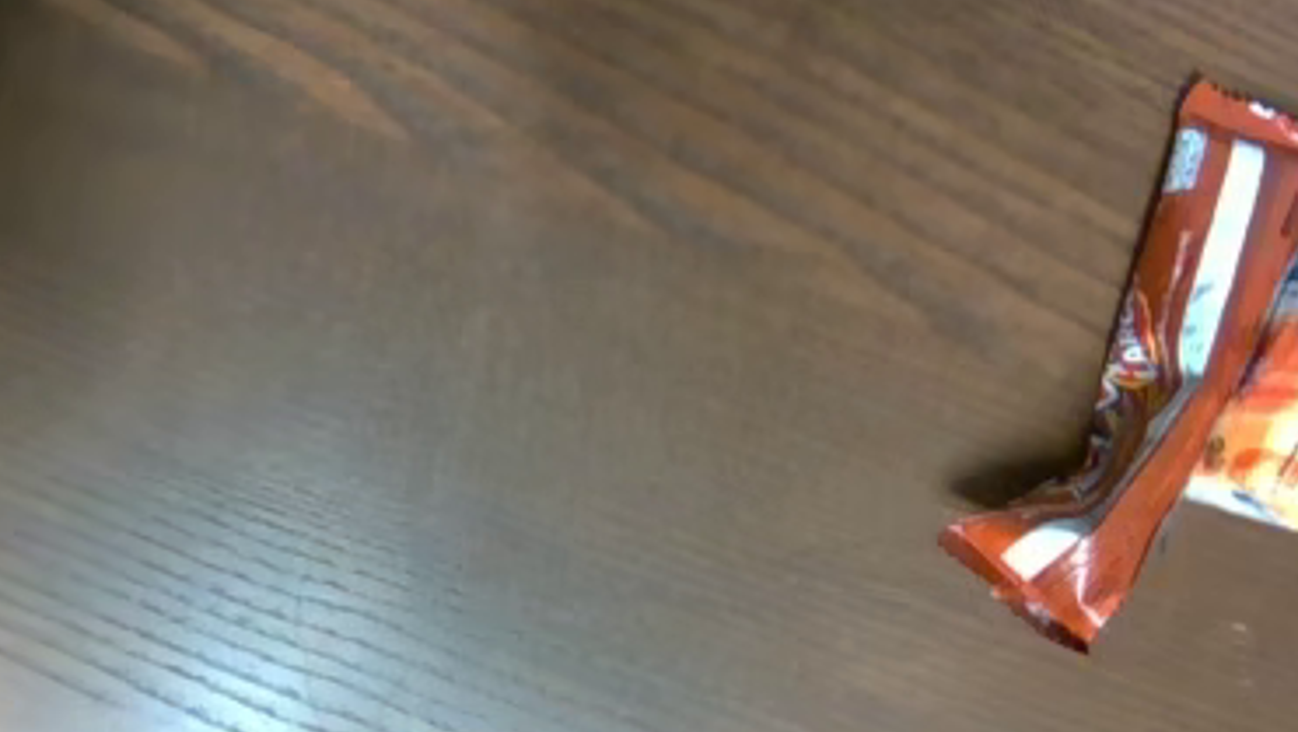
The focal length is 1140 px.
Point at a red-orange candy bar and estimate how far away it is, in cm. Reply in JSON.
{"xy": [1058, 551], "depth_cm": 31.2}
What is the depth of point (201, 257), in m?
0.322
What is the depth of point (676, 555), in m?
0.340
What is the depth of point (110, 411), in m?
0.324
